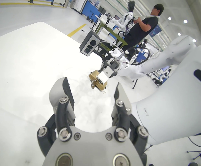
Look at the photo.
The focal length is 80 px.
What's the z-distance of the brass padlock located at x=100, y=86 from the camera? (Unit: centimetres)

~16.5 cm

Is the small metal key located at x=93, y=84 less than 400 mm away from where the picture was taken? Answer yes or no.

yes

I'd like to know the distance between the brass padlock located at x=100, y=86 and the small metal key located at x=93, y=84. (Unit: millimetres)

~17 mm

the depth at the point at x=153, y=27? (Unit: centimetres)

~126.1 cm

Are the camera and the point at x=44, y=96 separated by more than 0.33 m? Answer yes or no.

no

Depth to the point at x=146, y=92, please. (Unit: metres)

~3.044 m

